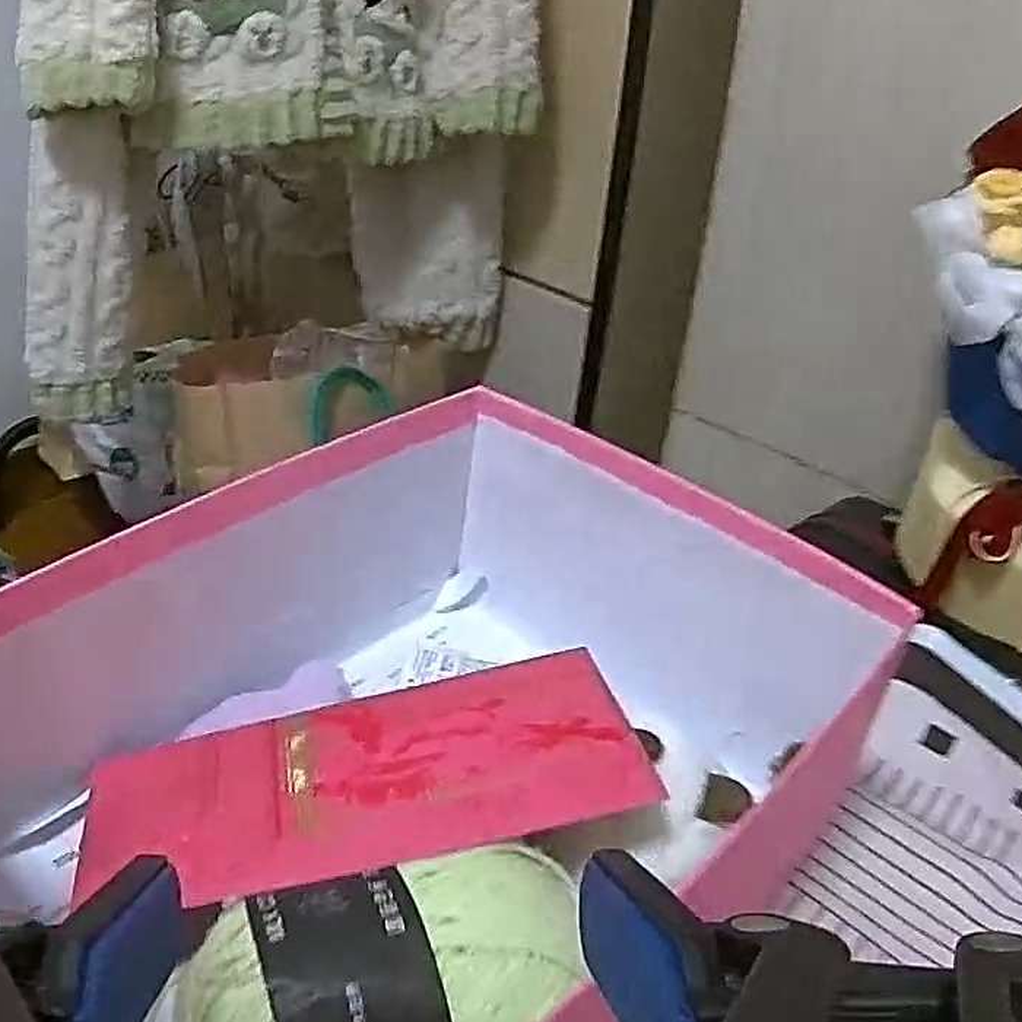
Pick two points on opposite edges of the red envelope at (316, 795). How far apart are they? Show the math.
Real size ≈ 17.7 cm
Endpoints: (79, 849), (628, 725)
Size in the image = √((628 − 79)² + (849 − 725)²) = 563 px
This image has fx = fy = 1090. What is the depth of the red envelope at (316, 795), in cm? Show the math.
Distance = focal length × real size ÷ size in the image = 1090 × 17.7 ÷ 563 = 34.3 cm
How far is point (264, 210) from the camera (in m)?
1.48
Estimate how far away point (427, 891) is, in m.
0.28
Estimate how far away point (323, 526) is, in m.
0.41
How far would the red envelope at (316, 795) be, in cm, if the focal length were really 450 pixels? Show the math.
Distance = focal length × real size ÷ size in the image = 450 × 17.7 ÷ 563 = 14.1 cm
